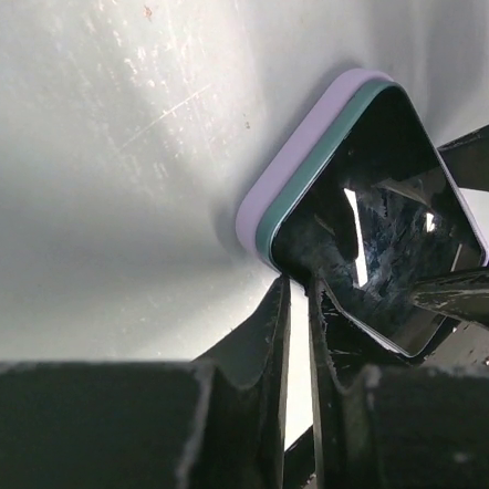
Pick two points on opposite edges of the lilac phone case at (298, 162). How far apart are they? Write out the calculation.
Actual size ≈ 6.9 cm
Edges: (240, 239), (369, 71)
Size in the image = √((369 − 240)² + (239 − 71)²) = 212 px
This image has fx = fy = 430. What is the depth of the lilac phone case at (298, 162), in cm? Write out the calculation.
Distance from the camera = focal length × actual size / size in the image = 430 × 6.9 / 212 = 14.0 cm
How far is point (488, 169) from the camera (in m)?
0.185
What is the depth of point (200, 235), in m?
0.134
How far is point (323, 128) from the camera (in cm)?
13.5
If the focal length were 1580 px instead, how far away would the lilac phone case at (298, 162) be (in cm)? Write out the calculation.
Distance from the camera = focal length × actual size / size in the image = 1580 × 6.9 / 212 = 51.4 cm
